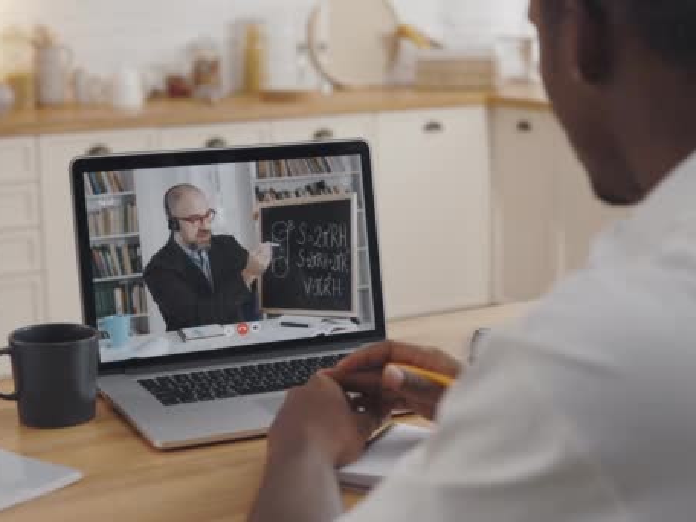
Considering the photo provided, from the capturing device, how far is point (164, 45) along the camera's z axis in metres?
4.58

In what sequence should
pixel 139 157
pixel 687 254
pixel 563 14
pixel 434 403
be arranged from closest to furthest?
1. pixel 687 254
2. pixel 563 14
3. pixel 434 403
4. pixel 139 157

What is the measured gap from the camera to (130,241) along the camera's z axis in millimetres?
1591

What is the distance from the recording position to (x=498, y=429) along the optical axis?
2.22ft

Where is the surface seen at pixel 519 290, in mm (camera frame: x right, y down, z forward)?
(582, 101, 4581)

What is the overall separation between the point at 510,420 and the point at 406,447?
0.68 m

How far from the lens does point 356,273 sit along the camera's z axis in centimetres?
171

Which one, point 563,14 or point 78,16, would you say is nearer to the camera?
point 563,14

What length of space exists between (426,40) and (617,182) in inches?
157

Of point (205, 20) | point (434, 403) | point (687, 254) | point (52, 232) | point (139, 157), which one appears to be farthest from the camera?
point (205, 20)

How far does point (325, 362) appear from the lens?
1648 mm

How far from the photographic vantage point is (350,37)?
190 inches

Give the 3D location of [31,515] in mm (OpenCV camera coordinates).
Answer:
(-280, 225, 1205)

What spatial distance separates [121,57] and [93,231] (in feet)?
9.86

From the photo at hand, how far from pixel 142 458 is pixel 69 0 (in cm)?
326

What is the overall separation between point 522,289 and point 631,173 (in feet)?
12.2

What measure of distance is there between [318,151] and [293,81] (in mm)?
3000

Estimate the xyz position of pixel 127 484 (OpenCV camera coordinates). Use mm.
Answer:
(-208, 211, 1283)

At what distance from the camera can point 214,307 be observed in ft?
5.38

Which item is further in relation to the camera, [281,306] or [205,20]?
[205,20]

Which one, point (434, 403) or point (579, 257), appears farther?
point (579, 257)

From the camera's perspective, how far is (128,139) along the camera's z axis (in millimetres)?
3890

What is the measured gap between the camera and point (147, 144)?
3924mm
